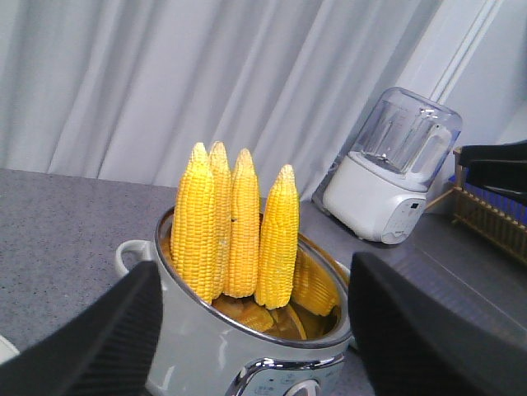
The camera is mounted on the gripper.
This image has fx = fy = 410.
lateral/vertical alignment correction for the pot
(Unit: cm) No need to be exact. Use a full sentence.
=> The sideways and vertical offset from the gripper's axis to the pot is 4 centimetres to the left and 19 centimetres down.
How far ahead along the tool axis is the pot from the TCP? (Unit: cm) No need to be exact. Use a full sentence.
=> Ignoring sideways offset, the pot is ahead of the fingertips along the gripper's axis by 17 centimetres.
